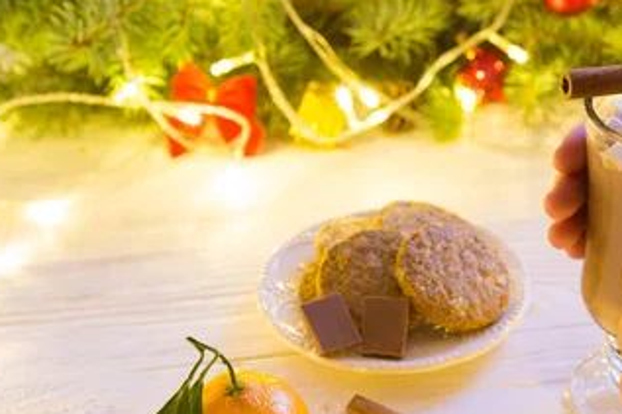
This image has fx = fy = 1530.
Tell me the width of the red ribbon bow at (216, 97) in the real world. Give it in millimetres. A rough figure will do. -> 59 mm.
How much distance lies between the white plate at (418, 340) and the red ribbon bow at (216, 97), point to point in millimetres? A rough figure will do. -> 249 mm.
Which is further into the scene, the white plate or the red ribbon bow at (216, 97)? -> The red ribbon bow.
